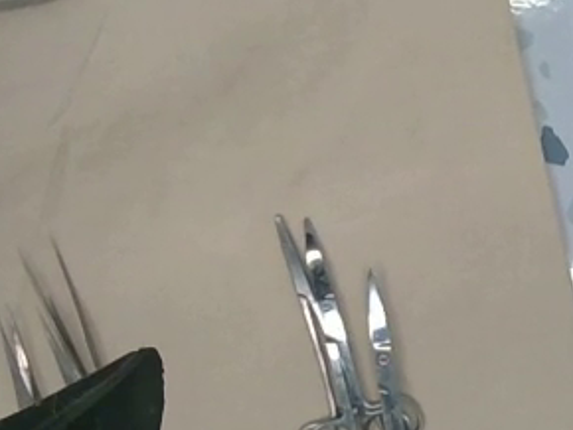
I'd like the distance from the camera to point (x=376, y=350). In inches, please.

Point (x=376, y=350) sits about 16.0 inches away.

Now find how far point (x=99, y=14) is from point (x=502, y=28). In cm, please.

About 20.0 centimeters apart.

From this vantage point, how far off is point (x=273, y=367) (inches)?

I'd say 16.4 inches.

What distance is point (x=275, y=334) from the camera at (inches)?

It's about 16.3 inches away.

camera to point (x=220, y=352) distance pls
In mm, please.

Roughly 419 millimeters.

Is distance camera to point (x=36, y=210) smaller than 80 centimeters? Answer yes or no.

yes

